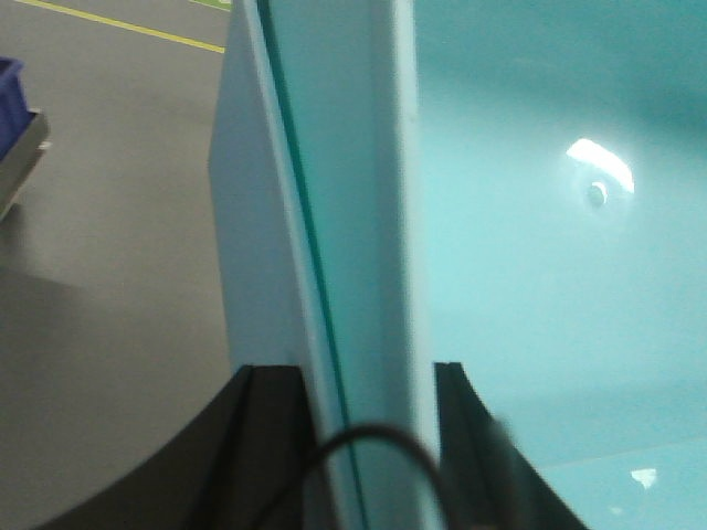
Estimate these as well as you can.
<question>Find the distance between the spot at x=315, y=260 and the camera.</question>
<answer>11.1 cm.</answer>
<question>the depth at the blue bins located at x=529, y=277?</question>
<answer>21.1 cm.</answer>
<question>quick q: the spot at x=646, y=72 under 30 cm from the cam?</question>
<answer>Yep.</answer>
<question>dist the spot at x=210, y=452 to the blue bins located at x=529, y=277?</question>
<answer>16.2 cm.</answer>
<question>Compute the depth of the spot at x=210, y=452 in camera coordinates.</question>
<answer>7.7 cm.</answer>
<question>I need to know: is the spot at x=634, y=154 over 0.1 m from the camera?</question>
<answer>Yep.</answer>
